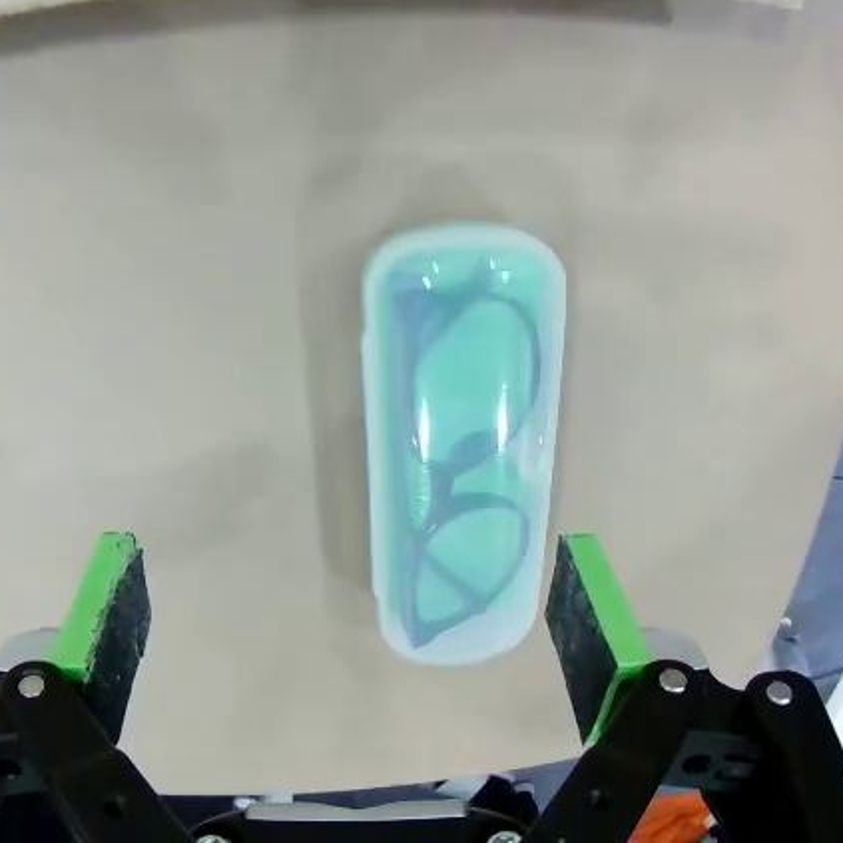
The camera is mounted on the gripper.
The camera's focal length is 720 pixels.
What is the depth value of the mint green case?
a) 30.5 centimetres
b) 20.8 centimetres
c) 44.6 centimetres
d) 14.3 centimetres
b
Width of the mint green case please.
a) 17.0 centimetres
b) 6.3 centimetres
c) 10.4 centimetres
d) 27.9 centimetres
b
